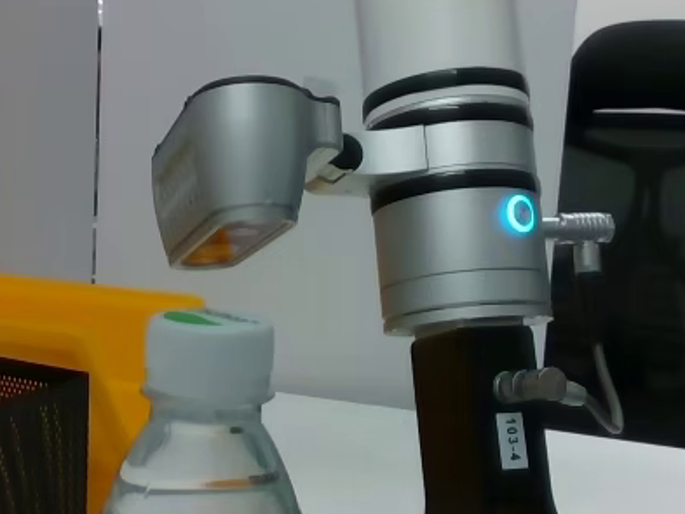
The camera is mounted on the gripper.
What distance is the spot at pixel (670, 298) from the camera at? A rough figure will do. roughly 2238 mm
Can you tell me which is farther away, the spot at pixel (495, 67) or the spot at pixel (316, 474)? the spot at pixel (316, 474)
Which one's further back, the spot at pixel (100, 108) or the spot at pixel (684, 443)? the spot at pixel (684, 443)
Please identify which of the spot at pixel (370, 232) and the spot at pixel (520, 384) is nearest the camera. the spot at pixel (520, 384)
